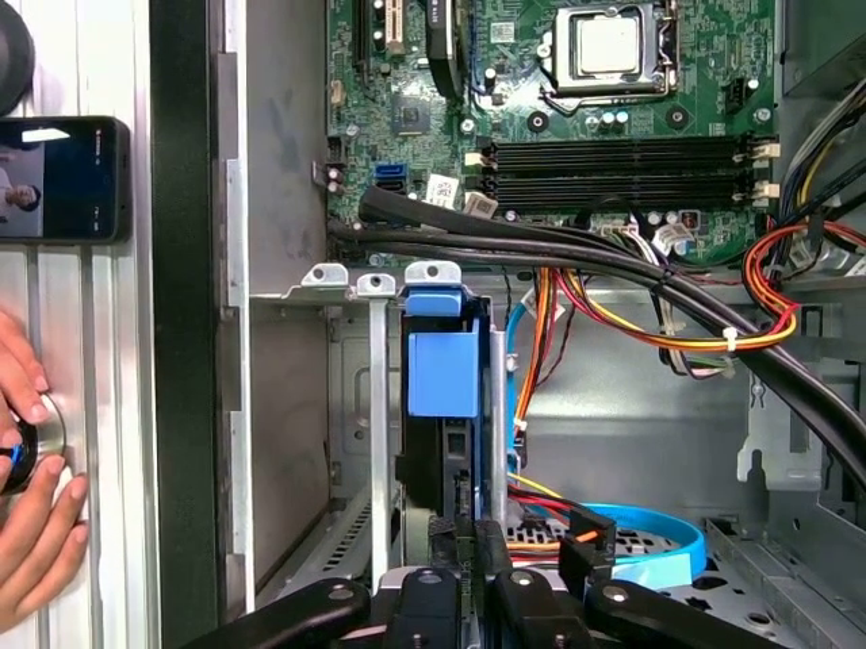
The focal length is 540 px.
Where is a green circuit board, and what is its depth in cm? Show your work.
Location: (725, 34)
Endpoints: (329, 110), (771, 110)
Apparent span = 771 - 329 = 442 px
Physical span ≈ 24.4 cm
Depth = focal length × physical span / apparent span = 540 × 24.4 / 442 = 29.8 cm
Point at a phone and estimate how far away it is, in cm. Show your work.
Location: (64, 165)
Endpoints: (65, 116), (65, 242)
Apparent span = 242 - 116 = 126 px
Physical span ≈ 8.0 cm
Depth = focal length × physical span / apparent span = 540 × 8.0 / 126 = 34.3 cm
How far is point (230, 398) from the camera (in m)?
0.16
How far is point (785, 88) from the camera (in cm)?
29.1
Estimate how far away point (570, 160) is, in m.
0.29
